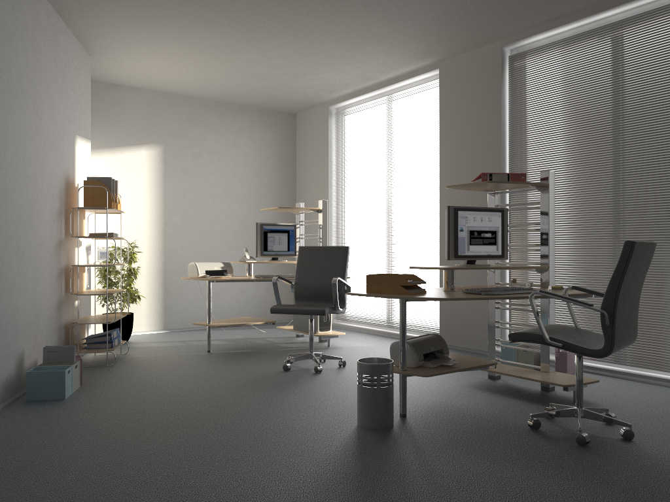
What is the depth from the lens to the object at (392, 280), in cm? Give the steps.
Edges: (366, 280), (425, 281)
Real size across the view: about 37.0 cm
Size in the image = sqrt((425 - 366)^2 + (281 - 280)^2) = 59 px
Focal length: about 580 px
Depth = focal length * real size / size in the image = 580 * 37.0 / 59 = 363.7 cm
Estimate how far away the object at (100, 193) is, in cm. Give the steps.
Edges: (83, 193), (117, 193)
Real size across the view: about 30.8 cm
Size in the image = 117 - 83 = 34 px
Depth = focal length * real size / size in the image = 580 * 30.8 / 34 = 525.4 cm
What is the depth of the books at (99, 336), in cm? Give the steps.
Edges: (83, 342), (119, 332)
Real size across the view: about 34.0 cm
Size in the image = sqrt((119 - 83)^2 + (342 - 332)^2) = 37 px
Depth = focal length * real size / size in the image = 580 * 34.0 / 37 = 533.0 cm
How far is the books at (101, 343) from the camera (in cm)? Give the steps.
Edges: (84, 347), (121, 340)
Real size across the view: about 34.9 cm
Size in the image = sqrt((121 - 84)^2 + (347 - 340)^2) = 38 px
Depth = focal length * real size / size in the image = 580 * 34.9 / 38 = 532.7 cm
